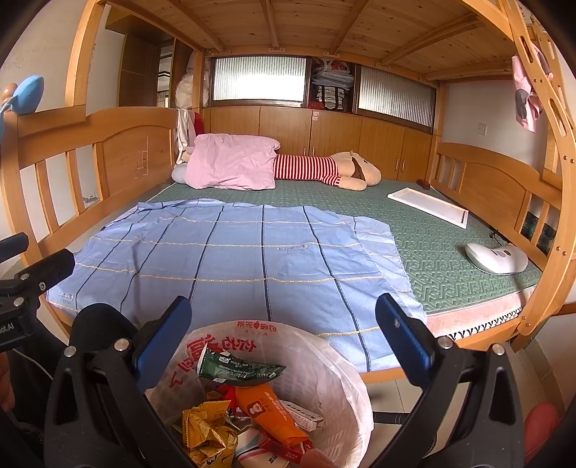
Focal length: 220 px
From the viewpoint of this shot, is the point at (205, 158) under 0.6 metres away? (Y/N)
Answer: N.
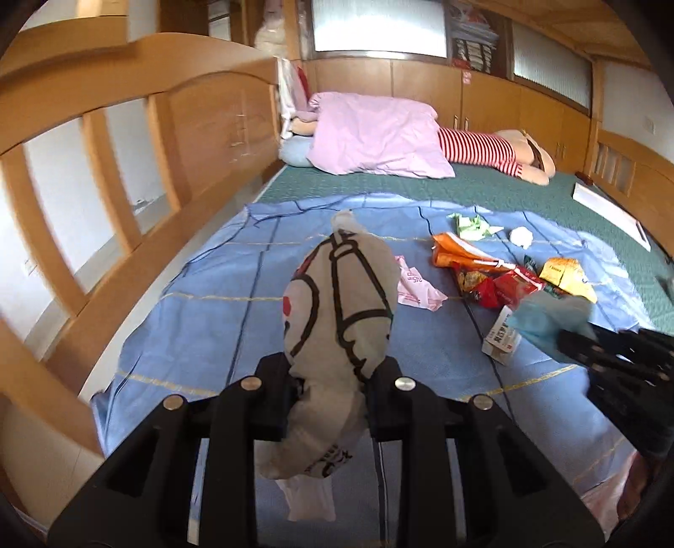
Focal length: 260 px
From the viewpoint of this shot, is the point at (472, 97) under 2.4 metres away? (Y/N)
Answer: Y.
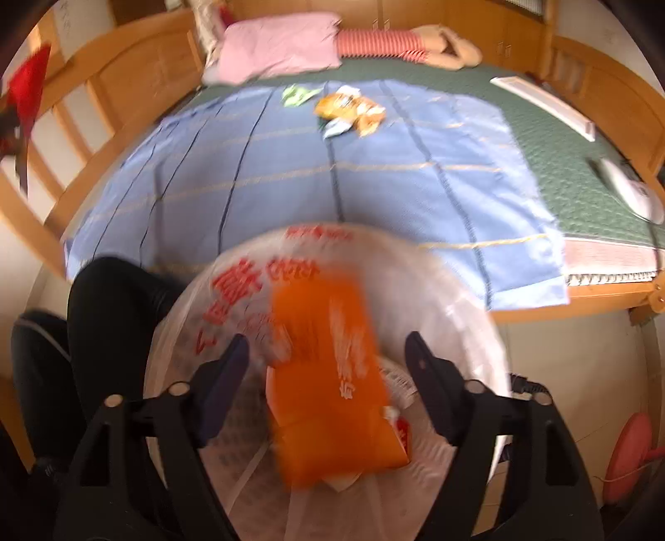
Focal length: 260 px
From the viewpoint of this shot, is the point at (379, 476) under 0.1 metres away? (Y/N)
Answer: N.
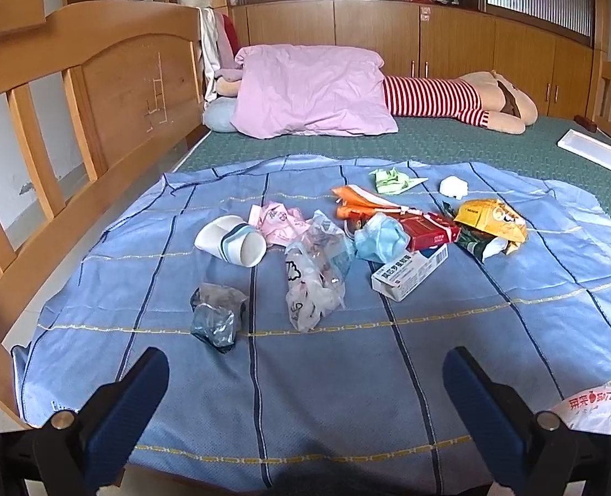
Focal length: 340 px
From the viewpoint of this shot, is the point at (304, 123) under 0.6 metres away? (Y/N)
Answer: N.
